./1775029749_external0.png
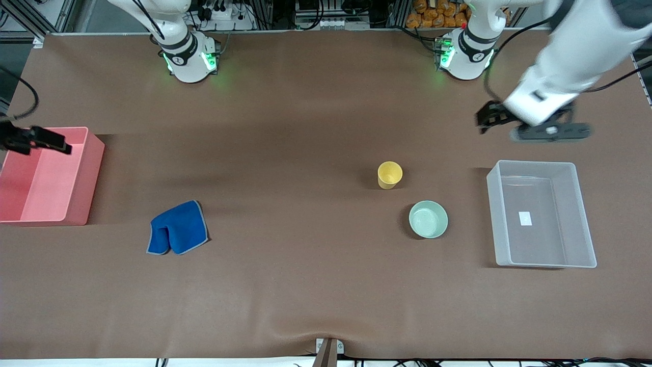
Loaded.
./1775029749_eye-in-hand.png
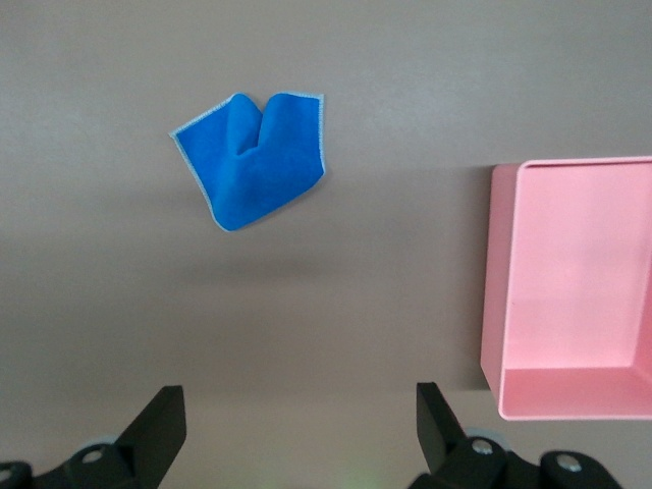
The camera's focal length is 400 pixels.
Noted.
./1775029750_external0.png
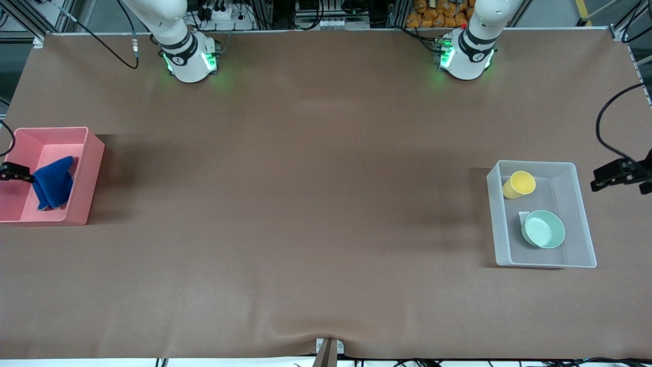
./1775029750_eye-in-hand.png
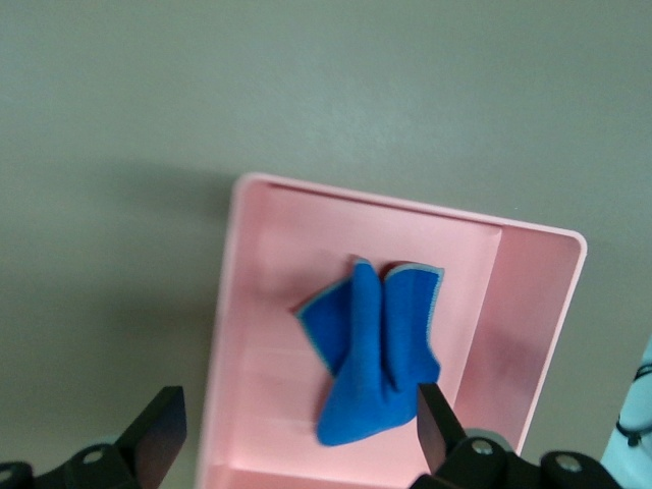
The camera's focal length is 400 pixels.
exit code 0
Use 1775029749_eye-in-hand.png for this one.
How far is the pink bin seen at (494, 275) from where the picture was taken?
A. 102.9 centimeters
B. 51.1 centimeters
B
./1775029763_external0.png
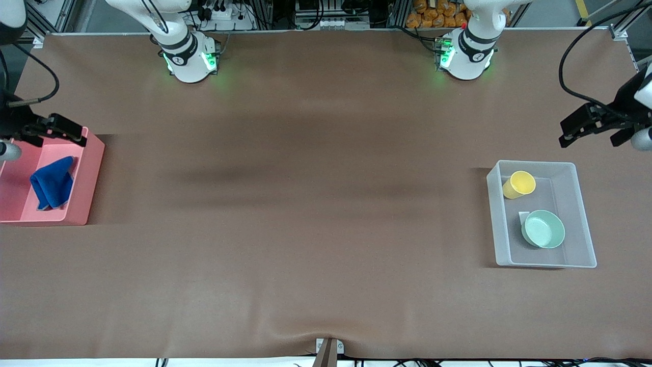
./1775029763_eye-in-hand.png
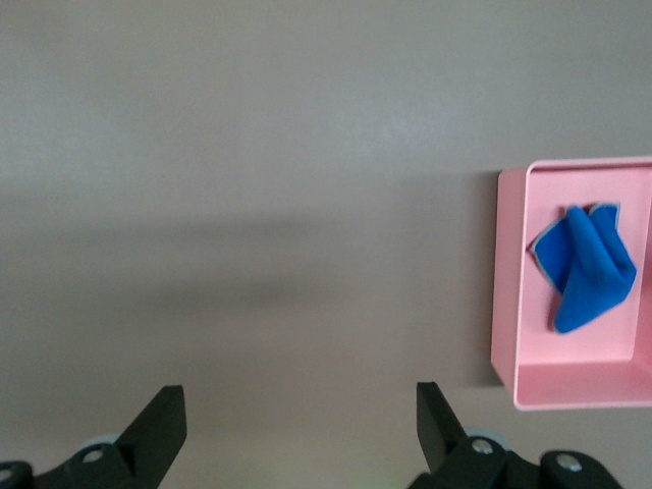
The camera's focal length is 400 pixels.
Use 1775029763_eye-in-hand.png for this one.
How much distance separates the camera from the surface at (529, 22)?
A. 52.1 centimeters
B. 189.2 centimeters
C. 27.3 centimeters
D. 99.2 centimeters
A
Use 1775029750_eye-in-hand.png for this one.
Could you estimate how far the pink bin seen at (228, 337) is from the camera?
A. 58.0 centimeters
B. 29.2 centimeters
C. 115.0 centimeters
B
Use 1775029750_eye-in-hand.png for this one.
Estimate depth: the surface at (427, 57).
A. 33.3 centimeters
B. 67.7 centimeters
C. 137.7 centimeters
A
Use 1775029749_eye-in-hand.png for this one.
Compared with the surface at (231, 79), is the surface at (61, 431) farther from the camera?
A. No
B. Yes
B
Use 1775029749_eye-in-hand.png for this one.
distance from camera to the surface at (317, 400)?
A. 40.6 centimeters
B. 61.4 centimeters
B
